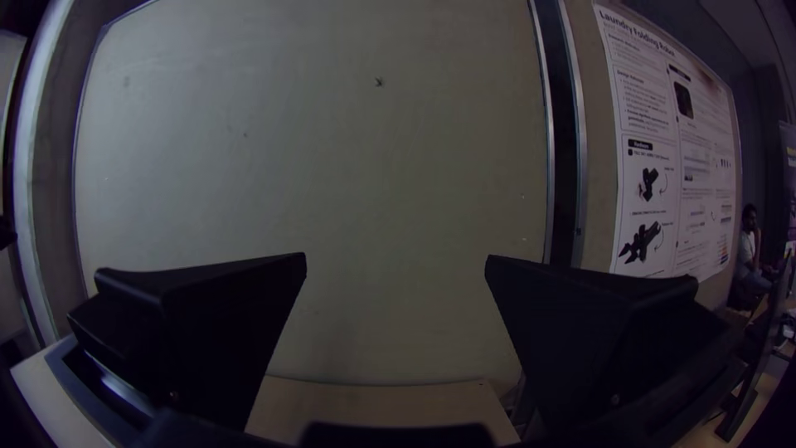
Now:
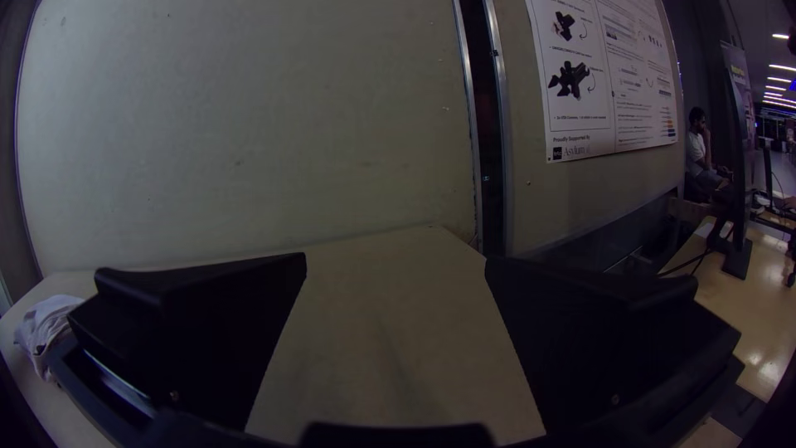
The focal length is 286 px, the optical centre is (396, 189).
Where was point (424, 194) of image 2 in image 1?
[482, 357]
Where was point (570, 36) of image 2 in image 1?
[651, 195]
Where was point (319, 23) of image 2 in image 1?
[411, 192]
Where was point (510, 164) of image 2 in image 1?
hidden
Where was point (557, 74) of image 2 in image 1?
[630, 241]
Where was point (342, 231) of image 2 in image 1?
[404, 379]
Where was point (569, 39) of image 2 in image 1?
[649, 199]
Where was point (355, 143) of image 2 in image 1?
[430, 315]
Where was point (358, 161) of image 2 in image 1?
[430, 330]
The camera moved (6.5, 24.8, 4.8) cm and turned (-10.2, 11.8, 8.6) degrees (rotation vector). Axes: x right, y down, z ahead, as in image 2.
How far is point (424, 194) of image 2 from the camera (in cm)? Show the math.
In image 1: (482, 357)
Lens distortion: too large to triangulate
Depth by eye ~ 60.2 cm
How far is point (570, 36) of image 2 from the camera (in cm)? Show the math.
In image 1: (651, 195)
Lens distortion: too large to triangulate
Depth by eye ~ 61.8 cm
